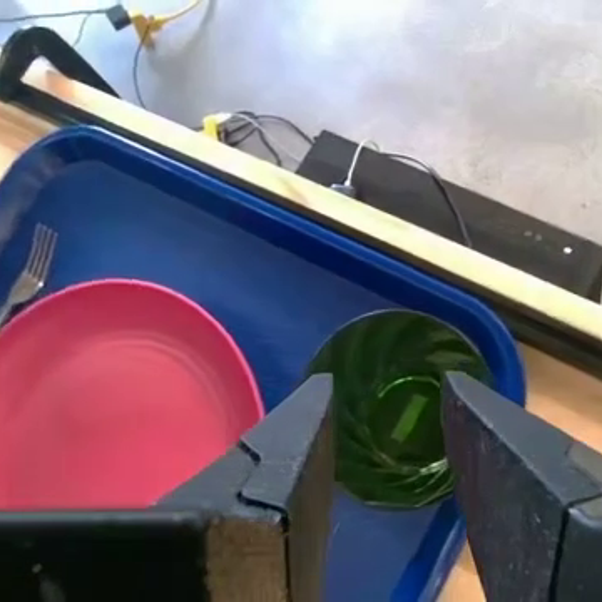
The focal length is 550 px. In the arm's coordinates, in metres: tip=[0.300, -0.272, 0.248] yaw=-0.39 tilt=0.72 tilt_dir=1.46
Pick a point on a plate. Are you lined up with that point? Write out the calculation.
Plate: at (107, 400)
Spot straight below the gripper: (455, 458)
Error right in the image ≈ -0.243 m
Error up in the image ≈ 0.041 m
Image right, in the arm's axes = (cos(yaw), sin(yaw)) = (cos(-0.39), sin(-0.39)) = (0.925, -0.380)
Image up, in the arm's axes = (-sin(yaw), cos(yaw)) = (0.380, 0.925)
Move = error right × image right + error up × image up = -0.243 × (0.925, -0.380) + 0.041 × (0.380, 0.925) = (-0.209, 0.130) m
Goal = tip + move = (0.300, -0.272) + (-0.209, 0.130) = (0.091, -0.142) m
Distance to move = √((-0.209)² + 0.130²) = 0.246 m
Lined up (within 0.02 m)? 0.246 ≥ 0.02, so no
